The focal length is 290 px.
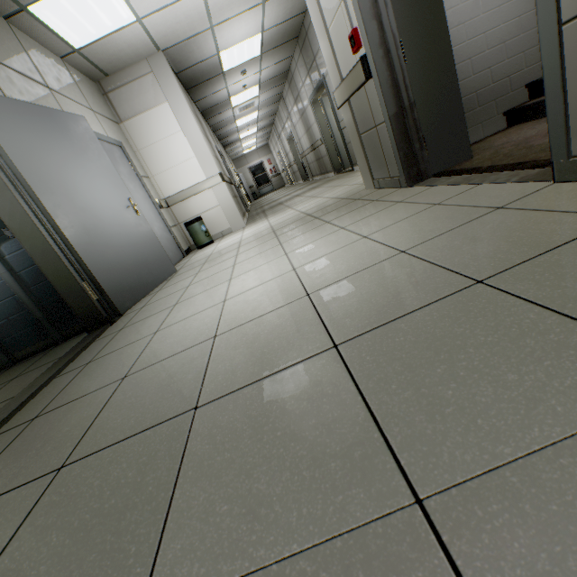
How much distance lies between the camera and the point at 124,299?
2.86 meters

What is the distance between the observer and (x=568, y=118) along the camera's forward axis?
3.99 feet

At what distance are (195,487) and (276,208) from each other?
262 inches

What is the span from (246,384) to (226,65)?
7972mm

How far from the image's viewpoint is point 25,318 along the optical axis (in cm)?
286

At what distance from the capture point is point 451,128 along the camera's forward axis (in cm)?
254

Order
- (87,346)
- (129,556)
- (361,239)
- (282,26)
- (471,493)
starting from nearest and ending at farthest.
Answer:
1. (471,493)
2. (129,556)
3. (361,239)
4. (87,346)
5. (282,26)

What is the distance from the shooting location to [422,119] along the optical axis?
2.52 metres

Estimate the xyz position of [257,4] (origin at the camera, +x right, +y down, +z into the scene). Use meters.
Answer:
(-0.54, -4.90, 4.96)

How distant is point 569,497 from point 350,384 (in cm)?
42

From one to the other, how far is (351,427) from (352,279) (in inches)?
32.1

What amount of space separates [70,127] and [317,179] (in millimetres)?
8885

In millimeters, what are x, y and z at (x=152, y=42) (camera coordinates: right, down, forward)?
(-2228, -4035, 4738)

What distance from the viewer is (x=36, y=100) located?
3131 mm

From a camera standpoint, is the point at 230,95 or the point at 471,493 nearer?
the point at 471,493

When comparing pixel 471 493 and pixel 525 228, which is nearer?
pixel 471 493

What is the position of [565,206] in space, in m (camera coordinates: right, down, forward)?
(1.07, -0.32, 1.12)

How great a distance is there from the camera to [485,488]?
0.44 m

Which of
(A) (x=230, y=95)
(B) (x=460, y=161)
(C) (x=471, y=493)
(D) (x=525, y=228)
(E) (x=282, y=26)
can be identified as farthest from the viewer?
(A) (x=230, y=95)

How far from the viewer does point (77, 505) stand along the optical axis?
773 millimetres

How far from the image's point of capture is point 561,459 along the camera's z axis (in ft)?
1.43

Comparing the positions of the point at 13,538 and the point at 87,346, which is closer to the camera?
the point at 13,538

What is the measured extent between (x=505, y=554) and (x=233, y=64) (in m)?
8.59
